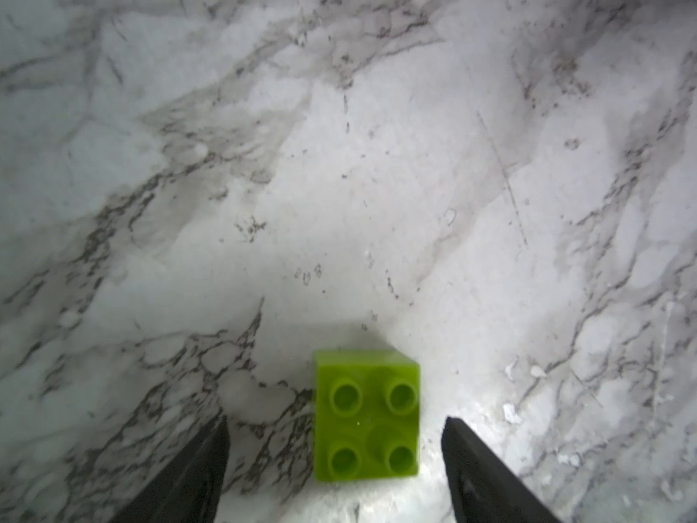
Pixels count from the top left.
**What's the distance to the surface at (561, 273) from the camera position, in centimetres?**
11.8 cm

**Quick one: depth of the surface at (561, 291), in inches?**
4.6 in

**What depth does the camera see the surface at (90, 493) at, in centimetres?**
7.7 cm

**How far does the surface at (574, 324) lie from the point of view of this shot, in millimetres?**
118 mm

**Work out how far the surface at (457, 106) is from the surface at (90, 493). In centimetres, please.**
16.4 cm

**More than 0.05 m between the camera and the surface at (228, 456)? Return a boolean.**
true

